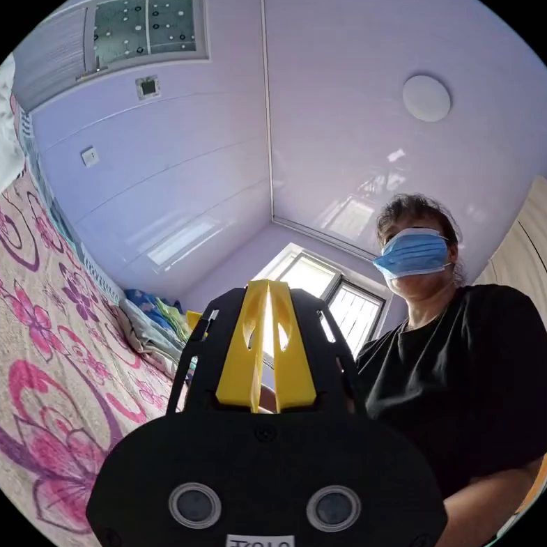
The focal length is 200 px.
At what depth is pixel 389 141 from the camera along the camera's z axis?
1581 millimetres

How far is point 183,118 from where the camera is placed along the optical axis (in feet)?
4.69

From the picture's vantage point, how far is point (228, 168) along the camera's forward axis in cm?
216.5

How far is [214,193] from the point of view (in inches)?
86.28

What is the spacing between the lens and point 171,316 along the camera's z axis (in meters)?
1.72

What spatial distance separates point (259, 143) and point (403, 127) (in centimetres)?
175.0

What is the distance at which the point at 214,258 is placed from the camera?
2.74 metres

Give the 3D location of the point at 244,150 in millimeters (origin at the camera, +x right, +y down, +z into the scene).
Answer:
(-363, -1540, 2180)

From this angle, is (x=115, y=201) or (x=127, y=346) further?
(x=115, y=201)

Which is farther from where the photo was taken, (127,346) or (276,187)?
(276,187)

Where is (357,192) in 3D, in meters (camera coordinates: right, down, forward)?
(1.038, -1.011, 2.206)

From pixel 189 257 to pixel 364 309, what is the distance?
249.2 cm

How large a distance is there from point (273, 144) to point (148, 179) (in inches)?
67.83

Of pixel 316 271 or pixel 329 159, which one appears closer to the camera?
pixel 329 159

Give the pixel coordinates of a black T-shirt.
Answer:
(464, 387)

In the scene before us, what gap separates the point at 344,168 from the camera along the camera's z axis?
82.49 inches

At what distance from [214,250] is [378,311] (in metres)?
2.47

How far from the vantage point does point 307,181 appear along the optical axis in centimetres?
251.0
